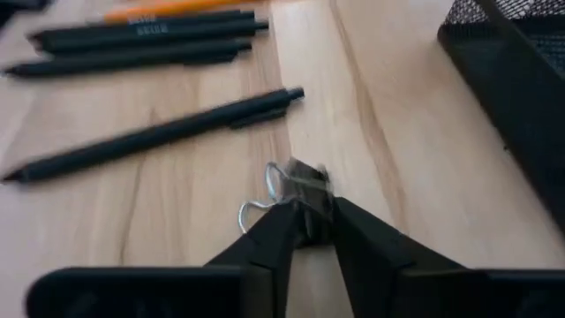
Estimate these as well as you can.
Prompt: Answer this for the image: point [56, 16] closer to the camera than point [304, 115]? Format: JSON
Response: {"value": false}

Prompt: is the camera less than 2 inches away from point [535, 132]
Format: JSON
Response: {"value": false}

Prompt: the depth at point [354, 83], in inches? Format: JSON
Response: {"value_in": 6.4}

